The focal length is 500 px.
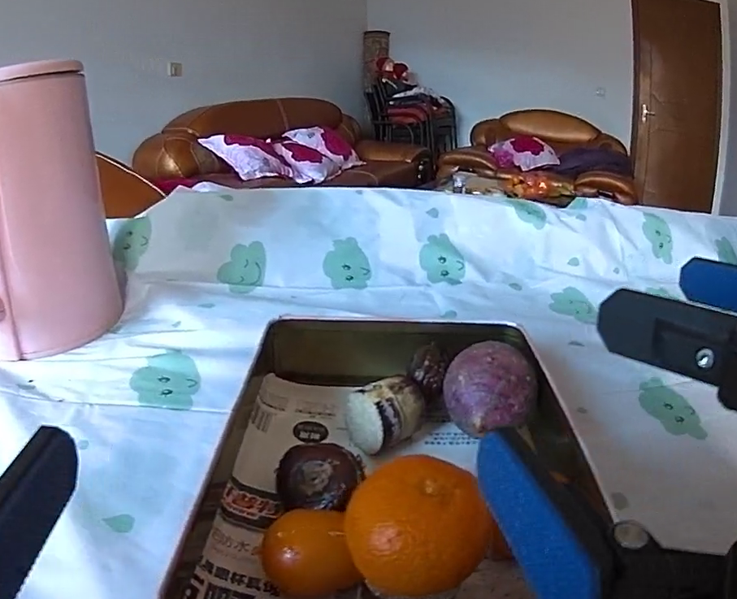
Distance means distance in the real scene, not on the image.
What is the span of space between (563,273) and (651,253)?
0.135 meters

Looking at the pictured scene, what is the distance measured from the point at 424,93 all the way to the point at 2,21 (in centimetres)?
336.7

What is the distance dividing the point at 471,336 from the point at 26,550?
25.2cm

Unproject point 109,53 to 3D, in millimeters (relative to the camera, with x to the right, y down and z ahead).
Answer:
(-1344, -1348, 2175)

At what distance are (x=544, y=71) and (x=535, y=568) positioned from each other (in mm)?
4618

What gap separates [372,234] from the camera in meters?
0.484

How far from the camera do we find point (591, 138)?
11.854 ft

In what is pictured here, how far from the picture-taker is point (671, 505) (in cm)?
20.4

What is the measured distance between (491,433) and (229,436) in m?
0.118

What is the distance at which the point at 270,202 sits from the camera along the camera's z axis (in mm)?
484

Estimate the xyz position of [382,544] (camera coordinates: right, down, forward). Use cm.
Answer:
(0.6, 6.8, 12.7)

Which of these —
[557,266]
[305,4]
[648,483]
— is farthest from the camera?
[305,4]

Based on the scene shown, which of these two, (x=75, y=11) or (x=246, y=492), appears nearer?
(x=246, y=492)

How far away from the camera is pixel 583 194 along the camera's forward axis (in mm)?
3126

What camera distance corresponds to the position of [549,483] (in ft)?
0.292

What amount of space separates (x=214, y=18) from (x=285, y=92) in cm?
89.9

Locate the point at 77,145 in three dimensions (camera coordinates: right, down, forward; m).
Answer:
(-0.207, -0.114, 0.303)

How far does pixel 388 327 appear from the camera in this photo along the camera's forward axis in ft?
0.936

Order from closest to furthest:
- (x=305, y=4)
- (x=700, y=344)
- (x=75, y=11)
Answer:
(x=700, y=344) → (x=75, y=11) → (x=305, y=4)

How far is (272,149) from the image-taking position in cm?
268.2

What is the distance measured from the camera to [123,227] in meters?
0.442

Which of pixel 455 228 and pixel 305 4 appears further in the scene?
pixel 305 4

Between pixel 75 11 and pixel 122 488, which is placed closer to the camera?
pixel 122 488
